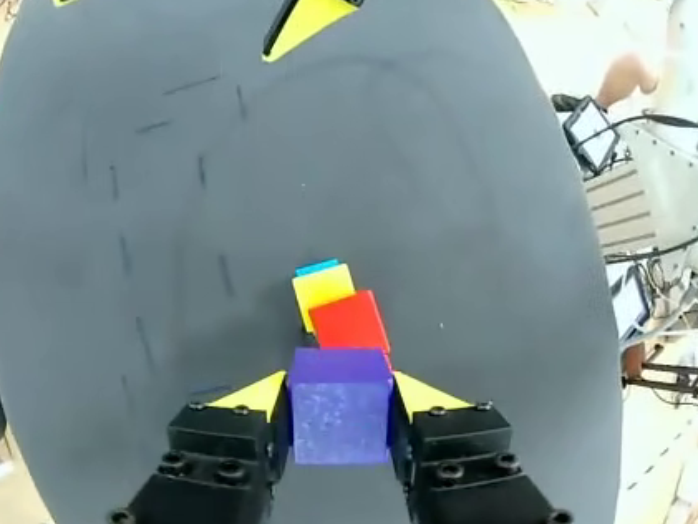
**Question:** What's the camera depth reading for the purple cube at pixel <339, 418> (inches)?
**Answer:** I'd say 3.9 in.

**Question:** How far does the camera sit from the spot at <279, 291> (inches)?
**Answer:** Roughly 10.5 in from the viewpoint.

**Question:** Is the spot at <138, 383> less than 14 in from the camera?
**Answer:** yes

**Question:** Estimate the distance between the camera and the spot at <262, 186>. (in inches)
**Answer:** The camera is 10.8 in from the spot at <262, 186>.

